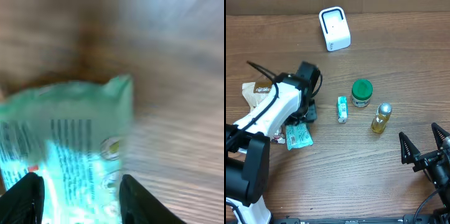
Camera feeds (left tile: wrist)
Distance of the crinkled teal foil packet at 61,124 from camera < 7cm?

no

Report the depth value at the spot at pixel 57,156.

9.8cm

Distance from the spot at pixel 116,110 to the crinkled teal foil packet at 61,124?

2.8cm

